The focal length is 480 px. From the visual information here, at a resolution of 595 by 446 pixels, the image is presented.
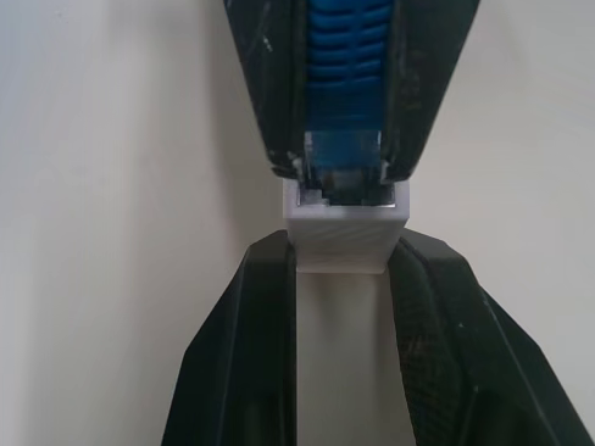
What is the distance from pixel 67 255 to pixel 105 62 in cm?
5.9

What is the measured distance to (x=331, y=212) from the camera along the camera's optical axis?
0.075m

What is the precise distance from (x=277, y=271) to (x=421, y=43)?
1.60 inches

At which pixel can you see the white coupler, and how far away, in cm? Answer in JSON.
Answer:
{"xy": [337, 239], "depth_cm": 8.4}

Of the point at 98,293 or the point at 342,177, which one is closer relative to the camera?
the point at 342,177

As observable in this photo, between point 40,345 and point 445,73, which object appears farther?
point 40,345

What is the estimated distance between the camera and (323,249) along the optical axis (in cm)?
8.9

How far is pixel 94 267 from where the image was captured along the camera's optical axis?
11.3 cm

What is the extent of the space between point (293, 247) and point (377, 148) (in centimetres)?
2.8

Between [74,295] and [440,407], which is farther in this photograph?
[74,295]

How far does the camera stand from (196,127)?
4.96 inches

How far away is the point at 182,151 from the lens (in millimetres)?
123

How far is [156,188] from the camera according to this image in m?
0.120

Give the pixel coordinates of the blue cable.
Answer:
[344, 39]

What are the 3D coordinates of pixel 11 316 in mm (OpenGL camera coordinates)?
(-65, -21, -109)

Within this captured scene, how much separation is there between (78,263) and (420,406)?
0.082 meters

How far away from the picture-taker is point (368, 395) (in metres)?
0.093

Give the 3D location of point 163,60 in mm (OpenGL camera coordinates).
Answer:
(-38, 47, -136)

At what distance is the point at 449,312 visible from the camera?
67 mm
